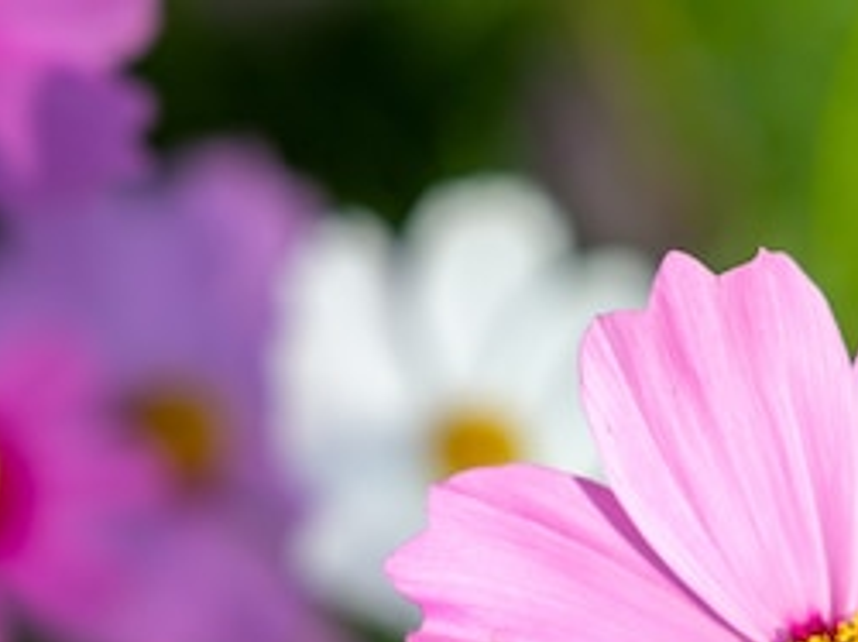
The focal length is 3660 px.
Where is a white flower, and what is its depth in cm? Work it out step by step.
Location: (430, 369)
Edges: (300, 571), (543, 197)
Span in pixels = √((543 − 300)² + (571 − 197)²) = 446 px
Physical span ≈ 6.1 cm
Distance = focal length × physical span / span in pixels = 3660 × 6.1 / 446 = 50.1 cm
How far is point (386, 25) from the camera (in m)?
0.639
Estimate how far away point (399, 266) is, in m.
0.517
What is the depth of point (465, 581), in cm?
29.7
